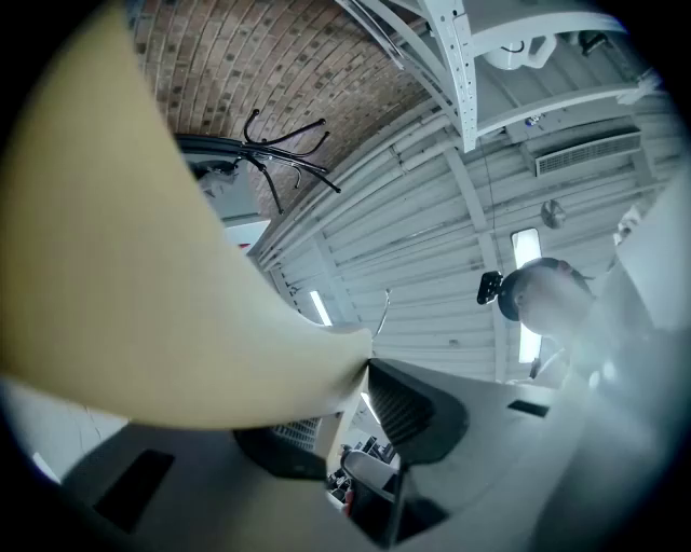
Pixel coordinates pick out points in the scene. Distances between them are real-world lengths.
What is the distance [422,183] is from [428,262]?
819 mm

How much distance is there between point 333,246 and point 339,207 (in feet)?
2.829

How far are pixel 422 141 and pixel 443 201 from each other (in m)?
0.574

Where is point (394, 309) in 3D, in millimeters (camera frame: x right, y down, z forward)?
(641, 444, 2150)

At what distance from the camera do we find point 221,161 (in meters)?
0.404

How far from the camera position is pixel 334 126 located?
0.923 meters

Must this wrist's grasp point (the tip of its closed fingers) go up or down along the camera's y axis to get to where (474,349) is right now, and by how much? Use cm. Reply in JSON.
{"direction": "down", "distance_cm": 83.5}

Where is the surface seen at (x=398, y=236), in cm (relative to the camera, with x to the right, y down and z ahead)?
(57.8, -46.2, 175.8)

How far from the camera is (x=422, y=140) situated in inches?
42.14

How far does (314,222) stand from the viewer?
1.971 meters

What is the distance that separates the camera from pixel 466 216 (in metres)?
1.268

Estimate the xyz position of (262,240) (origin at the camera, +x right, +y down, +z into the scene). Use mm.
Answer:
(-1574, -683, 2797)

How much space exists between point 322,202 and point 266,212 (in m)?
0.762

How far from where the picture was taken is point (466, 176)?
100.0 centimetres

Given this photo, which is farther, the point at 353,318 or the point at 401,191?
the point at 353,318

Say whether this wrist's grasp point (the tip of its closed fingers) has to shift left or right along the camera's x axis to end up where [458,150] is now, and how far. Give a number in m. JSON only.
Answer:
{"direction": "right", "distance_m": 0.917}

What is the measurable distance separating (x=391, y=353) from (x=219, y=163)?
2897 mm

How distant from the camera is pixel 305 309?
3674 millimetres

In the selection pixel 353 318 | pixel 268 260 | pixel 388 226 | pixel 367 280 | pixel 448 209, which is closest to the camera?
pixel 448 209

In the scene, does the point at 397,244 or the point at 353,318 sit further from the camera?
the point at 353,318

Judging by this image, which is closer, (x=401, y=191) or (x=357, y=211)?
(x=401, y=191)

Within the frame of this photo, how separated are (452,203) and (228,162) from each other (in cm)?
168.6

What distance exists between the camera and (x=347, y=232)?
7.128 ft

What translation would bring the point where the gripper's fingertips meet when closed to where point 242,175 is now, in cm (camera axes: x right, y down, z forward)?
(-51.6, -55.0, 52.2)

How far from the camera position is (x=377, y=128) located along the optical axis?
1.079 metres

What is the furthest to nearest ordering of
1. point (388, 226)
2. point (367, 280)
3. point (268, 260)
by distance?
point (268, 260) → point (367, 280) → point (388, 226)

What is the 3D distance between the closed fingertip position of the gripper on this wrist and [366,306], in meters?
2.384
